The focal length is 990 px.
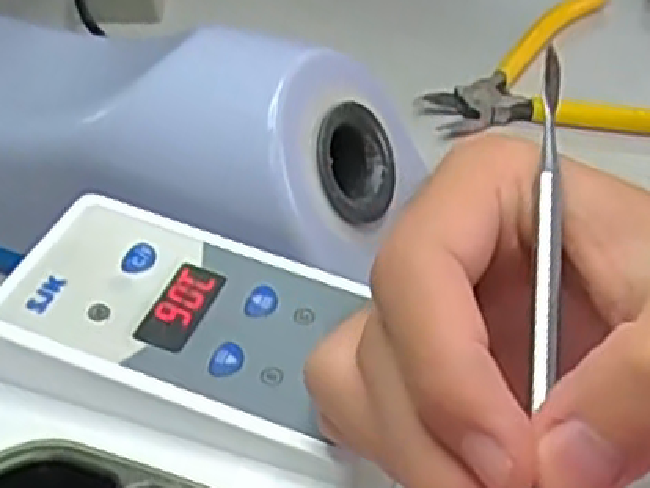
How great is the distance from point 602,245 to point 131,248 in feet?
0.460

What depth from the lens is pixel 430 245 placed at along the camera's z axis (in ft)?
0.605

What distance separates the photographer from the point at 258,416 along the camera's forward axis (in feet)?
0.811

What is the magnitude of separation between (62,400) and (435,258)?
0.426 ft

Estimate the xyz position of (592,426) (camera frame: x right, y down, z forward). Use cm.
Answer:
(4.4, 3.0, 16.3)

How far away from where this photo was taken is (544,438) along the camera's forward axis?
16.6 centimetres

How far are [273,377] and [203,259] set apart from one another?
4.7cm

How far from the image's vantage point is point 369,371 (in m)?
0.198

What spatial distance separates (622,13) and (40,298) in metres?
0.376

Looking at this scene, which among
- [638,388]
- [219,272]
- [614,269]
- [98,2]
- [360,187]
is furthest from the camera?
[98,2]

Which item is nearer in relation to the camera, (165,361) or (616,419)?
(616,419)

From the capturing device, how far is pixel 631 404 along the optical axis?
0.526 ft

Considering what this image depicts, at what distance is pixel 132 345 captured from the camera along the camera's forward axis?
0.261 metres

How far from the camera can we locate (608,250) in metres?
0.201

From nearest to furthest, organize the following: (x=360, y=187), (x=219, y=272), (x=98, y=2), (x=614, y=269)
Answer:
(x=614, y=269)
(x=219, y=272)
(x=360, y=187)
(x=98, y=2)

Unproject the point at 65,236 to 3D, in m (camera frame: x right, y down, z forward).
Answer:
(-0.075, -0.002, 0.286)

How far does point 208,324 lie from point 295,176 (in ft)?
0.192

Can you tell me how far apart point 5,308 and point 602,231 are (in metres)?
0.156

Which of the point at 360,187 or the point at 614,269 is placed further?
the point at 360,187

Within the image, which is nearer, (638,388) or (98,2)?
(638,388)

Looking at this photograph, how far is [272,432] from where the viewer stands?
24.5 cm

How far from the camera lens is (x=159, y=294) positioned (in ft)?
0.905

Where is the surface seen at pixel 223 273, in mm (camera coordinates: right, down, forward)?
(-29, 8, 283)
